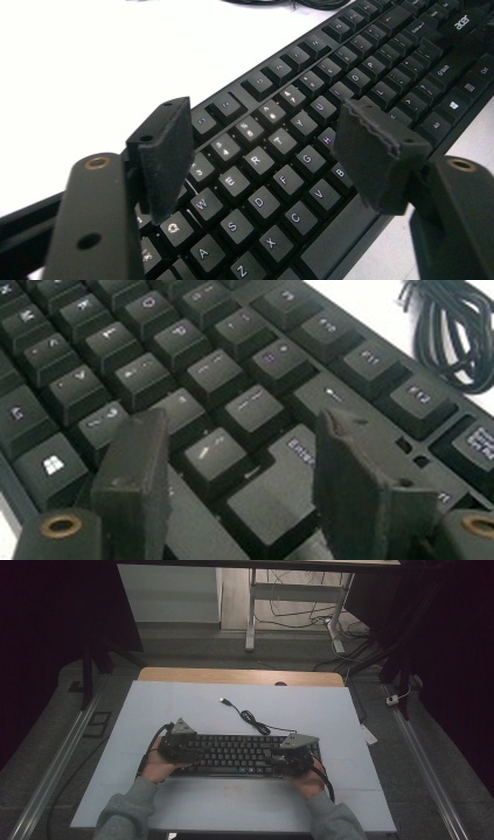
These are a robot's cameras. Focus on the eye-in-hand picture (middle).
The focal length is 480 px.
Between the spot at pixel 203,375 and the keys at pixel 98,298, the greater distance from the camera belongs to the keys at pixel 98,298.
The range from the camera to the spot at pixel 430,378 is 16cm.
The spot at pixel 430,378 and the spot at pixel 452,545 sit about 10cm from each other.
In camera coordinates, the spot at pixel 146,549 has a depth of 7cm.
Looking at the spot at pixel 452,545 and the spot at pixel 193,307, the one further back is the spot at pixel 193,307.
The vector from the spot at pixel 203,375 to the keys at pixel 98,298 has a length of 6cm.
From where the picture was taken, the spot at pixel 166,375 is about 15cm away.
